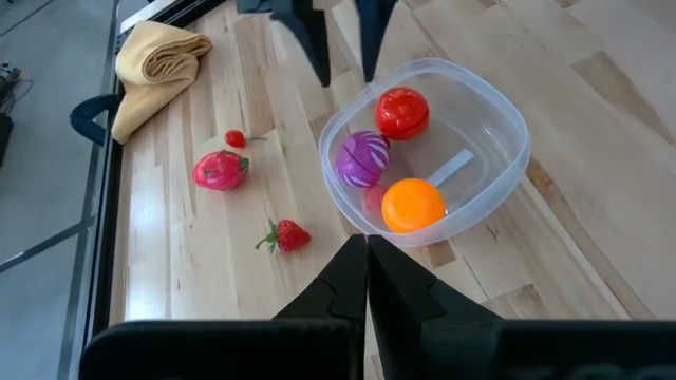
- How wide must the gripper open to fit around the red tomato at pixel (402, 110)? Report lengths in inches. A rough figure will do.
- About 2 in, judging by the image.
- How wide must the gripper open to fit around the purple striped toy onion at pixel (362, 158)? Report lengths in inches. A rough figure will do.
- About 2 in, judging by the image.
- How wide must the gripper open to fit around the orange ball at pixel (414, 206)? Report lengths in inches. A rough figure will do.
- About 2 in, judging by the image.
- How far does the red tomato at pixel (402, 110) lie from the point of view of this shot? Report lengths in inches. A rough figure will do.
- The camera is 13 in from the red tomato at pixel (402, 110).
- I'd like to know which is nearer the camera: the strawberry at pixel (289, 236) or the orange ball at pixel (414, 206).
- I'd say the orange ball.
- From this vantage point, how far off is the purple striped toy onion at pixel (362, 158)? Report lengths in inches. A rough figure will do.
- The purple striped toy onion at pixel (362, 158) sits about 12 in away.
